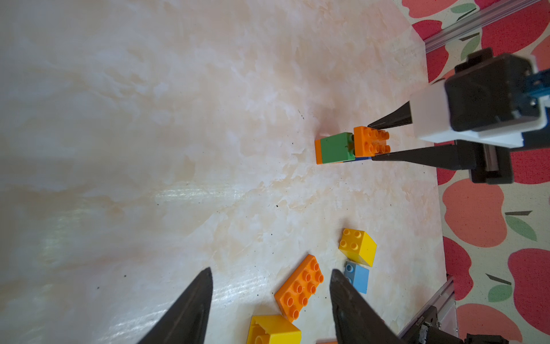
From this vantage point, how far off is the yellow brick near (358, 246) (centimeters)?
25.8 cm
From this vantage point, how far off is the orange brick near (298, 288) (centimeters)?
21.2 cm
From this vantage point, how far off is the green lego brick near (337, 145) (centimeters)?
23.6 cm
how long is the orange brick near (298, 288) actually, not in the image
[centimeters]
6.2 cm
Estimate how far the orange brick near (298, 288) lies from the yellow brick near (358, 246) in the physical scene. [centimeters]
10.1 cm
